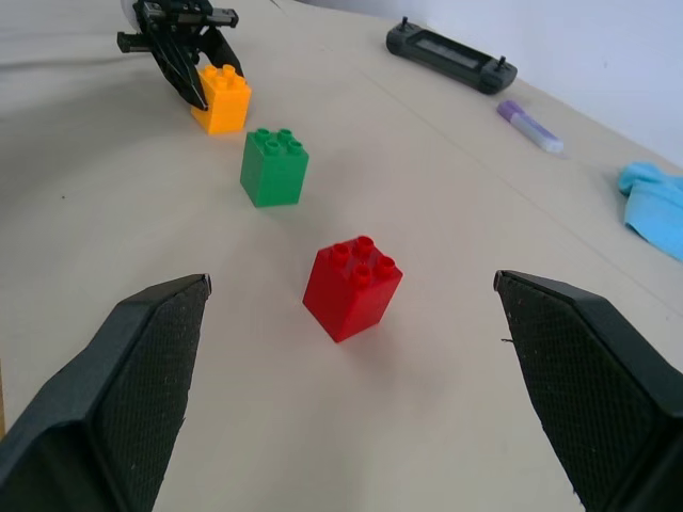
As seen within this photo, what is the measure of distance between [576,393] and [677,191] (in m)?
0.458

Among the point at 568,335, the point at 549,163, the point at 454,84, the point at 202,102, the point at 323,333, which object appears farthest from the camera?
the point at 454,84

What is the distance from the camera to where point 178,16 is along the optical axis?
0.319 meters

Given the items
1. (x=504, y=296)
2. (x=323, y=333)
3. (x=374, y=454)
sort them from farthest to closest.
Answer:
(x=323, y=333) > (x=374, y=454) > (x=504, y=296)

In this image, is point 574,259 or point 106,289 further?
point 574,259

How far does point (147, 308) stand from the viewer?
0.074m

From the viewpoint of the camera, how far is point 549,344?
0.080 meters

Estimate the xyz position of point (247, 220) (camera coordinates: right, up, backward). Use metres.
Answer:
(-0.056, 0.021, -0.265)

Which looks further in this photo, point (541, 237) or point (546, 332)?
point (541, 237)

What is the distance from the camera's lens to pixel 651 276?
1.118 ft

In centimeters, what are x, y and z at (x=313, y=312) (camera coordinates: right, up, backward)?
(-1.2, -3.1, -21.9)

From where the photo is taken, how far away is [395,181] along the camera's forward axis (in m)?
0.349

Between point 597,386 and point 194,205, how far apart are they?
0.240 meters

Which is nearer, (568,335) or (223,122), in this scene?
(568,335)

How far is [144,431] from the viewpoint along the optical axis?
6.7 centimetres

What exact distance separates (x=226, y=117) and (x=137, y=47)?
9.0 cm

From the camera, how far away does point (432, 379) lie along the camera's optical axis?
0.208m

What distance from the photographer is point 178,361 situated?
82mm

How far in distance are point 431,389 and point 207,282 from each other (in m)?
0.142

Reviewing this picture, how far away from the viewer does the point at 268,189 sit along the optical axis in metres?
0.271

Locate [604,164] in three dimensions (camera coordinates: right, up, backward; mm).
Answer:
(340, 112, -527)

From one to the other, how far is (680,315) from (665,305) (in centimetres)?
1.1

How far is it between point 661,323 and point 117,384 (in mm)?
351
